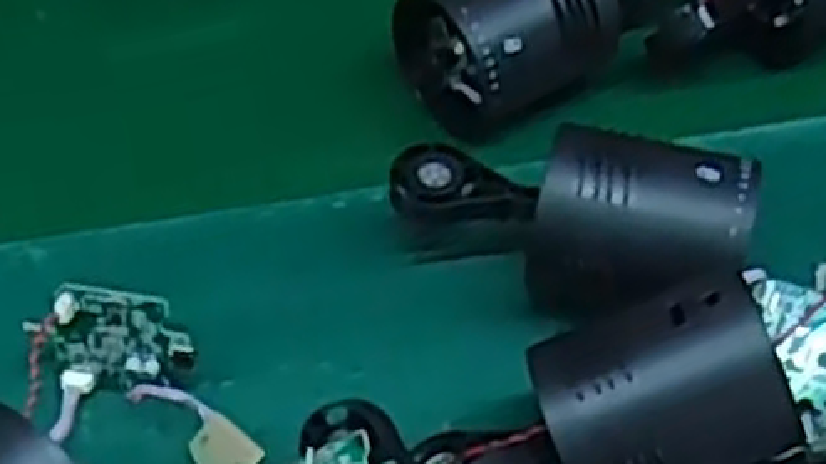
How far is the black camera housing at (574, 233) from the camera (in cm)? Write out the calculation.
Opposite edges: (389, 183), (747, 256)
Actual span ≈ 11.8 cm
Span in pixels = √((747 - 389)² + (256 - 183)²) = 365 px
Focal length ≈ 1330 px
Distance = focal length × actual span / span in pixels = 1330 × 11.8 / 365 = 43.0 cm
